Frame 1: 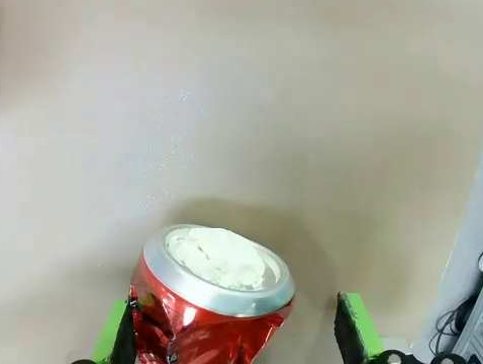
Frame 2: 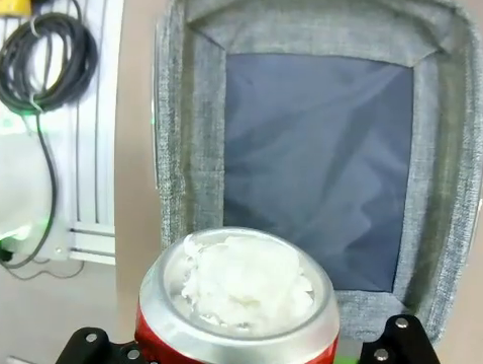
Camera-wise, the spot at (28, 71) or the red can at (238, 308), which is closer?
The red can at (238, 308)
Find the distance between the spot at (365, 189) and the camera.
0.30 m
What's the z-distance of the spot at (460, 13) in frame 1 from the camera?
0.12 m
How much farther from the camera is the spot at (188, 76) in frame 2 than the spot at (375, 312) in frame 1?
0.11 m
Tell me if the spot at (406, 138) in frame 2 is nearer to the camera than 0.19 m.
No
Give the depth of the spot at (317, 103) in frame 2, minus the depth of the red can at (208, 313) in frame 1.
0.19 m
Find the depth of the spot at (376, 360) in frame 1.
0.09 m
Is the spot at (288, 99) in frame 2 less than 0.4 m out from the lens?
Yes
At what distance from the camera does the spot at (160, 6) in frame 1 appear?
0.12 m
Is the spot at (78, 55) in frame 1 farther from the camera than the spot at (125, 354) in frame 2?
Yes
